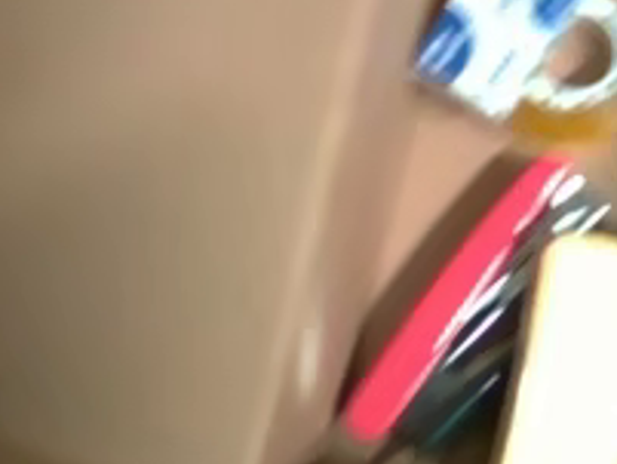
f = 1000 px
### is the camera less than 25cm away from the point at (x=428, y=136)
No.

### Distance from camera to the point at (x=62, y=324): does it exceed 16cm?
Yes.

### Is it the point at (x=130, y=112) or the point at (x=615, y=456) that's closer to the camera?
point at (x=130, y=112)

